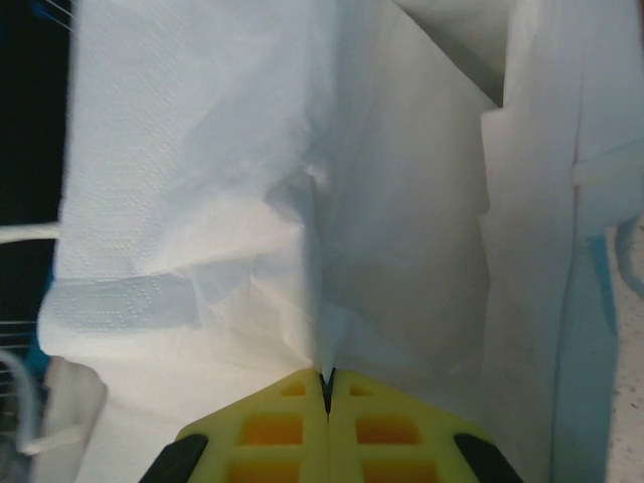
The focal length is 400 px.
The nearer to the camera, of the surface at (x=9, y=260) and the surface at (x=97, y=279), is the surface at (x=97, y=279).
distance from the surface at (x=220, y=447) to the surface at (x=68, y=257) is roughly 80 mm
The direct distance between the surface at (x=66, y=32) and the surface at (x=97, y=279) works out to 622 mm.
The segment joining the surface at (x=30, y=27) and the surface at (x=36, y=288) has a length of 363 mm.
The distance from the camera to the surface at (x=220, y=447) is 60 mm.
In camera coordinates, the surface at (x=68, y=257) has a depth of 110 mm.
The surface at (x=30, y=27) lies at roughly 517 mm from the camera.
From where the picture was taken, the surface at (x=36, y=288) is about 589 mm away.
